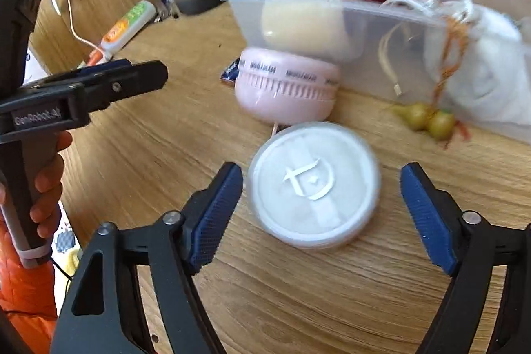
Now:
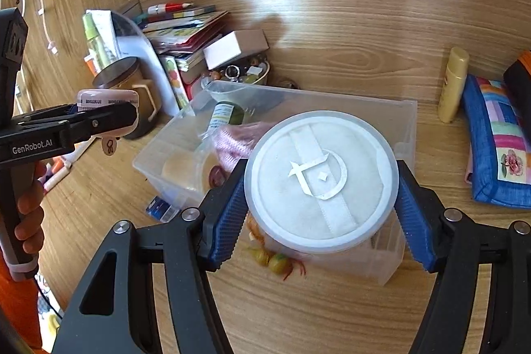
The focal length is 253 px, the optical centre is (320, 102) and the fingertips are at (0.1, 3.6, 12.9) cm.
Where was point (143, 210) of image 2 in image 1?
[216, 78]
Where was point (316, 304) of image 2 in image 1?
[487, 181]
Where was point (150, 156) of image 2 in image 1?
out of view
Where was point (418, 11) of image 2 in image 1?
out of view
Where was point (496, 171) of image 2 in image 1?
out of view
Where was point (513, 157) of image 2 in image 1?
out of view
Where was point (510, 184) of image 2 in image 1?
out of view
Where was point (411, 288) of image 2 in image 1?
out of view
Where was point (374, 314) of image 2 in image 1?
out of view
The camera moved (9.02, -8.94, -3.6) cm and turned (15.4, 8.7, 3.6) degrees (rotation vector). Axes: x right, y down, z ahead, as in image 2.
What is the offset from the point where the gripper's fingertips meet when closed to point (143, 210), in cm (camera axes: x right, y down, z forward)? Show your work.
Match in image 1: (216, 78)
Lens distortion: too large to triangulate
Estimated depth ≈ 22.9 cm
Right of the camera ≈ -21.4 cm
Down from the camera ≈ 13.1 cm
From the fingertips = (right, down, depth) - fingertips = (-21.4, 13.1, 22.9) - (0.1, 3.6, 12.9) = (-21.5, 9.5, 10.0) cm
Between the fingers? no
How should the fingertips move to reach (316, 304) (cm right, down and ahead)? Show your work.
Match in image 1: (487, 181)
Lens distortion: too large to triangulate
Estimated depth ≈ 15.7 cm
Right of the camera ≈ -0.3 cm
Down from the camera ≈ 16.4 cm
From the fingertips = (right, down, depth) - fingertips = (-0.3, 16.4, 15.7) - (0.1, 3.6, 12.9) = (-0.4, 12.8, 2.8) cm
Between the fingers? no
